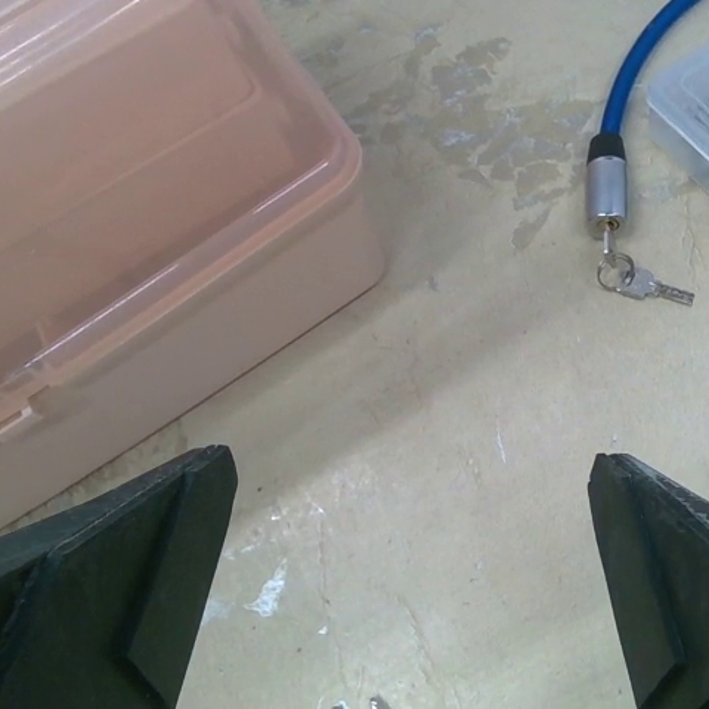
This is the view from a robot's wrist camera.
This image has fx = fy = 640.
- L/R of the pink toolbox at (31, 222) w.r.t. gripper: Left.
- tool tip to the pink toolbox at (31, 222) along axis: 4 in.
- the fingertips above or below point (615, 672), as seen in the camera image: Above.
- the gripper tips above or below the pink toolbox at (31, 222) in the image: Below.
